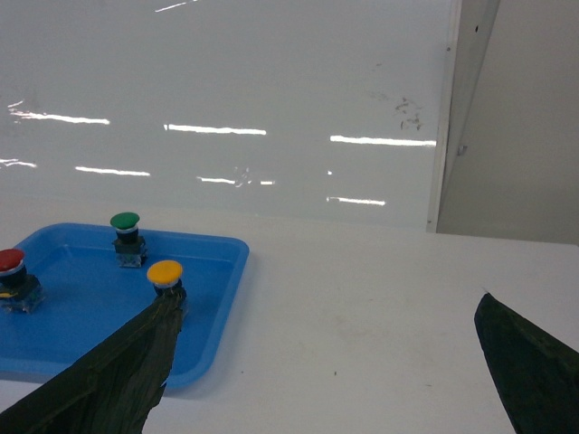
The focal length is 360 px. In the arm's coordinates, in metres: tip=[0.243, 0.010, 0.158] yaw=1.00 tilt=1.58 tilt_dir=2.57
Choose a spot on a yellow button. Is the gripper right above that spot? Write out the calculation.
Yellow button: pixel (166, 271)
Going straight down, the gripper lands: below the picture
Offset right in the picture ≈ -0.148 m
Offset up in the picture ≈ 0.249 m
Picture right, in the arm's axes = (cos(yaw), sin(yaw)) = (cos(1.00), sin(1.00)) = (0.540, 0.841)
Picture up, in the arm's axes = (-sin(yaw), cos(yaw)) = (-0.841, 0.540)
Move = offset right × picture right + offset up × picture up = -0.148 × (0.540, 0.841) + 0.249 × (-0.841, 0.540) = (-0.289, 0.010) m
Goal = tip + move = (0.243, 0.010) + (-0.289, 0.010) = (-0.046, 0.020) m
Distance to move = √((-0.289)² + 0.010²) = 0.289 m
Lined up (within 0.02 m)? 0.289 ≥ 0.02, so no
